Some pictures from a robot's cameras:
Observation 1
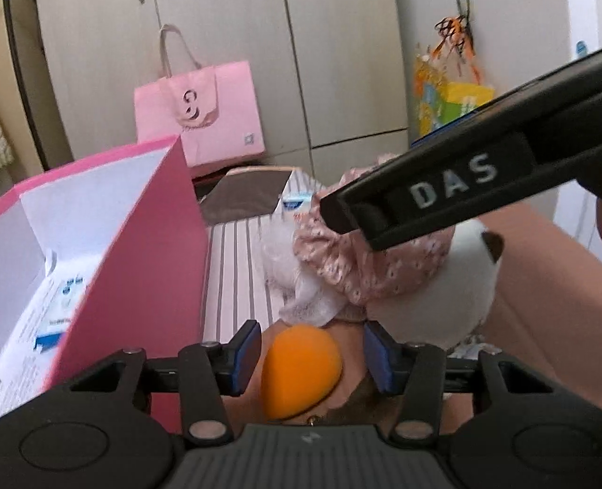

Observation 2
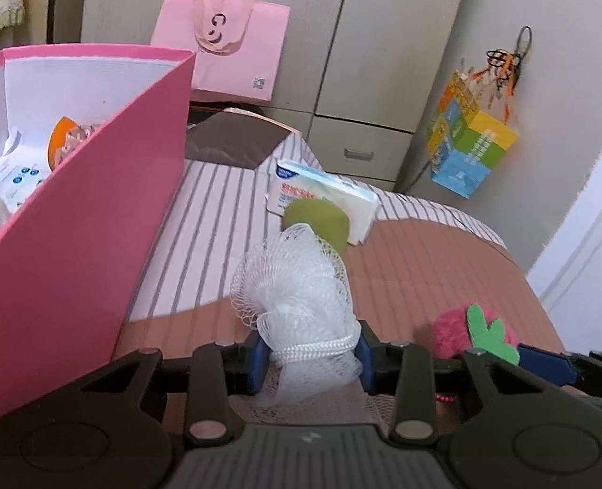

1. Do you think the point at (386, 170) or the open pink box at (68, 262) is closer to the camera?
The open pink box at (68, 262)
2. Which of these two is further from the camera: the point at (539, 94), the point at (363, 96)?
The point at (363, 96)
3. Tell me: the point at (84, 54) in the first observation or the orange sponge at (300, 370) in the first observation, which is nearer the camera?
The orange sponge at (300, 370) in the first observation
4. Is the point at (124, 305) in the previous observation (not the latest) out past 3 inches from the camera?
Yep
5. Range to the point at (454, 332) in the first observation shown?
About 6.7 inches
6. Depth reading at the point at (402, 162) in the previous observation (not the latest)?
About 3.7 inches
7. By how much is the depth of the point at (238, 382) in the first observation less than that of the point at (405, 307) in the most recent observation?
5.4 inches
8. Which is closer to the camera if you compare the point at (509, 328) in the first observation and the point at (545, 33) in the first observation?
The point at (509, 328) in the first observation
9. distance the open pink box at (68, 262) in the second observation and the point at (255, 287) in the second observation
About 2.7 inches
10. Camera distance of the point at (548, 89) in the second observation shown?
About 20.9 inches
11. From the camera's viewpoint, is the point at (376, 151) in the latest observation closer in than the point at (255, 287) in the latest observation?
Nope
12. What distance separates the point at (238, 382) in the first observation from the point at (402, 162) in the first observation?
About 3.2 inches
